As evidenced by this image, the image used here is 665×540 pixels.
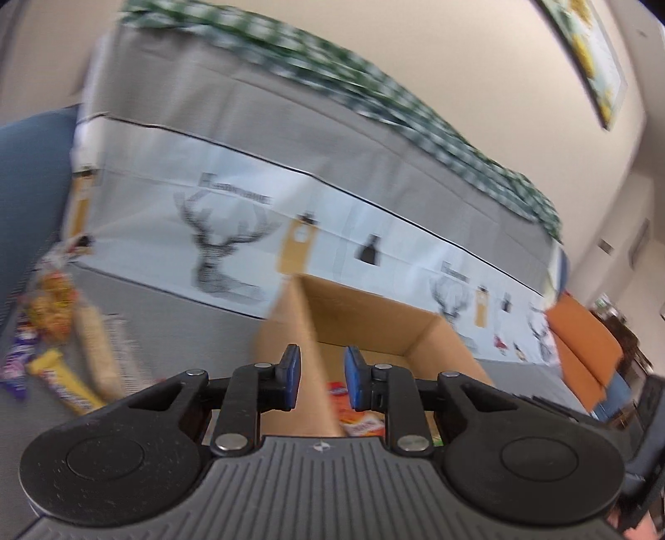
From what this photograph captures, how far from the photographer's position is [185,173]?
47.7 cm

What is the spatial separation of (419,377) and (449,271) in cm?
39.0

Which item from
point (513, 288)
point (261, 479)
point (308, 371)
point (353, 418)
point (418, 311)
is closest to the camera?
point (261, 479)

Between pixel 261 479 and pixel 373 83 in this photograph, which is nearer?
pixel 261 479

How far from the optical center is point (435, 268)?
2.499 feet

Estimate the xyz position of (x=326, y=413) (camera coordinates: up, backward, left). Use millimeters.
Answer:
(-102, -218, -1)

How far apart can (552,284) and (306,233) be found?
123.2 centimetres

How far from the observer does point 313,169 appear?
0.572 m

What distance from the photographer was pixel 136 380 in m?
0.274

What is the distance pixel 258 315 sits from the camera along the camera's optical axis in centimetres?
47.9

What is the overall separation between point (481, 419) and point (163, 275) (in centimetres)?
46.9

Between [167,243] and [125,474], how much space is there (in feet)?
1.626

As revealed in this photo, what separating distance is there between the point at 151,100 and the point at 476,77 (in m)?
0.891

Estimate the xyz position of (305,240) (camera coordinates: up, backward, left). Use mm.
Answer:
(74, -604, 37)

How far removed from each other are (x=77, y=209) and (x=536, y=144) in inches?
54.84

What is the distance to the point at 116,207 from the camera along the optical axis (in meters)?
0.429

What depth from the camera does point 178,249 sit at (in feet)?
1.579

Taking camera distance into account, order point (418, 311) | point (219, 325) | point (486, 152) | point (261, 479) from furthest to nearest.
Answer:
point (486, 152)
point (418, 311)
point (219, 325)
point (261, 479)

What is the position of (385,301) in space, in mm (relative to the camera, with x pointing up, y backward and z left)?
(-33, -434, -87)

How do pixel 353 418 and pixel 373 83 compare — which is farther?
pixel 373 83

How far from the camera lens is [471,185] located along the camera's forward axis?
753 mm

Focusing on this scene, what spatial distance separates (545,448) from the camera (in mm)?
46

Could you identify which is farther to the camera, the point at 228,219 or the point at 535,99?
the point at 535,99
